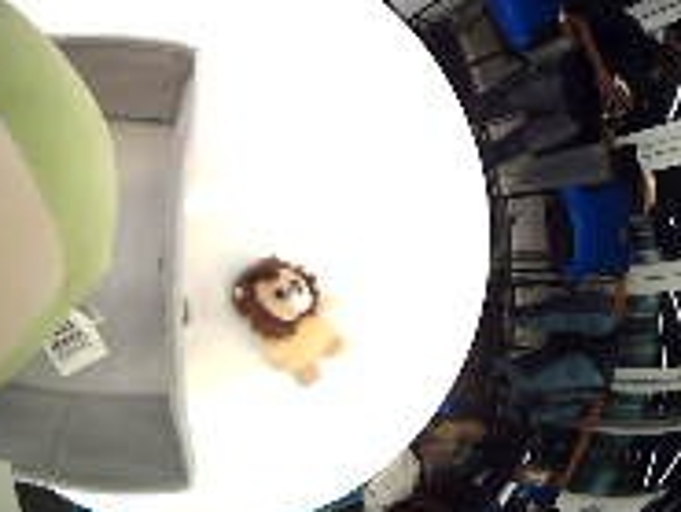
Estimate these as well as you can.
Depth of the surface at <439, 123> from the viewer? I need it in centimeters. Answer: 54.7 cm
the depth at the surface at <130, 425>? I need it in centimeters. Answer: 19.9 cm
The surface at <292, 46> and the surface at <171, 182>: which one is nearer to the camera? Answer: the surface at <171, 182>
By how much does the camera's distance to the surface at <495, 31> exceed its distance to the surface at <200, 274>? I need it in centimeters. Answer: 156.9 cm
